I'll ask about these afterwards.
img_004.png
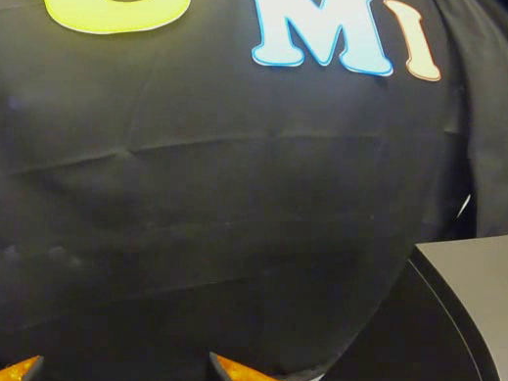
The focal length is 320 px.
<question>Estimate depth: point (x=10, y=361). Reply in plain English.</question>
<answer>In camera coordinates, point (x=10, y=361) has a depth of 520 millimeters.</answer>
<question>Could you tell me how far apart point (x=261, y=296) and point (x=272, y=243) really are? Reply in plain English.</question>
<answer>Point (x=272, y=243) lies at a distance from point (x=261, y=296) of about 191 millimeters.</answer>
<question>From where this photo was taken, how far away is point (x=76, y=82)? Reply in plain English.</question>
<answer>The z-distance from the camera to point (x=76, y=82) is 508 millimeters.</answer>
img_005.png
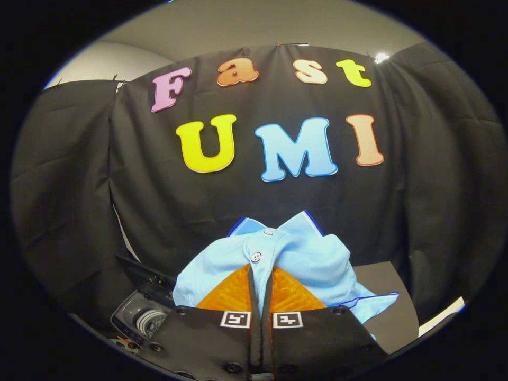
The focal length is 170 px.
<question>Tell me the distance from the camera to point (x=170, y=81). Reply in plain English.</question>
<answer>Point (x=170, y=81) sits 755 millimeters from the camera.</answer>
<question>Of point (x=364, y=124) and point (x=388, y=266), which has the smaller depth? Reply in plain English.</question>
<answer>Of point (x=364, y=124) and point (x=388, y=266), nearest the camera position is point (x=388, y=266).</answer>
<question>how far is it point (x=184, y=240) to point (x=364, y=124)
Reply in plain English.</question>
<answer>Between point (x=184, y=240) and point (x=364, y=124), the distance is 1198 millimeters.</answer>
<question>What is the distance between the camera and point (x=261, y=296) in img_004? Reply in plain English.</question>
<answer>The estimated depth of point (x=261, y=296) in img_004 from the camera is 848 millimeters.</answer>
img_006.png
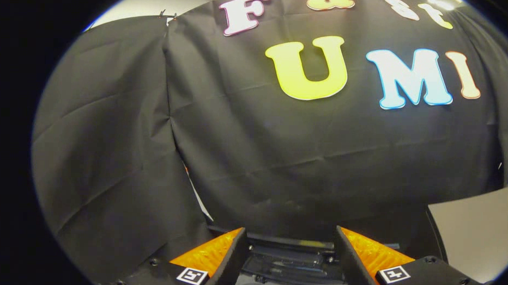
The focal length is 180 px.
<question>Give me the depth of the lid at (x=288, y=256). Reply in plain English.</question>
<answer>The depth at the lid at (x=288, y=256) is 229 millimeters.</answer>
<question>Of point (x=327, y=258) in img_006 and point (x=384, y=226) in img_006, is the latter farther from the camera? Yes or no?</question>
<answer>Yes.</answer>
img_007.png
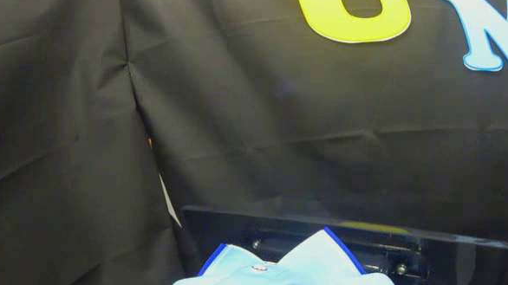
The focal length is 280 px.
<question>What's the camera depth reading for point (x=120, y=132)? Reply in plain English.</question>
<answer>From the lens, point (x=120, y=132) is about 702 millimeters away.</answer>
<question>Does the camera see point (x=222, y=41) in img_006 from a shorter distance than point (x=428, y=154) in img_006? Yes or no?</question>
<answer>No.</answer>
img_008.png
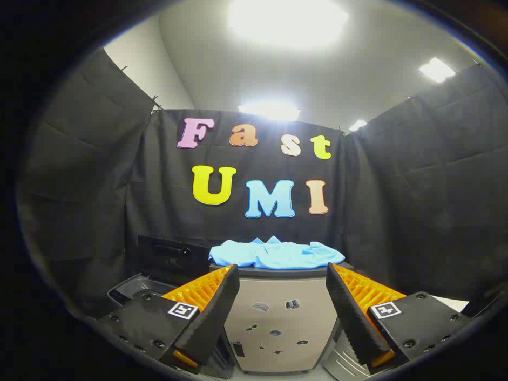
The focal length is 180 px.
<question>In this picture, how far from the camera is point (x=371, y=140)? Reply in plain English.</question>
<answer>The distance from the camera to point (x=371, y=140) is 1101 millimeters.</answer>
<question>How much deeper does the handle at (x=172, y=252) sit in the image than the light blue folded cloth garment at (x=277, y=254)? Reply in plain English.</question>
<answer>Seen from the camera, the handle at (x=172, y=252) lies further off than the light blue folded cloth garment at (x=277, y=254) by about 120 millimeters.</answer>
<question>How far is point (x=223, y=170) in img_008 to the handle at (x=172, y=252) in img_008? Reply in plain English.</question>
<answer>Point (x=223, y=170) in img_008 and the handle at (x=172, y=252) in img_008 are 826 millimeters apart.</answer>
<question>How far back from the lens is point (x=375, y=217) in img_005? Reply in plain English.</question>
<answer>Measured from the camera, point (x=375, y=217) in img_005 is 744 millimeters away.</answer>
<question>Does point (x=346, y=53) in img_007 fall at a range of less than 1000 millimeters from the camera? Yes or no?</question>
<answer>Yes.</answer>
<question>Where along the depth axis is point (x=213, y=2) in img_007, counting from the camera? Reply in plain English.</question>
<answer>The z-distance from the camera to point (x=213, y=2) in img_007 is 718 millimeters.</answer>
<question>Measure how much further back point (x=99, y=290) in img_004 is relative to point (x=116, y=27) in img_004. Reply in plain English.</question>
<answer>Point (x=99, y=290) in img_004 sits deeper in the scene than point (x=116, y=27) in img_004, by 130 millimeters.</answer>
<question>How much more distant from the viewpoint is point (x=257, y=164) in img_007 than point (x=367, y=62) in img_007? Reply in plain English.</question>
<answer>With point (x=367, y=62) in img_007 set to zero depth, point (x=257, y=164) in img_007 sits at 124 millimeters.</answer>
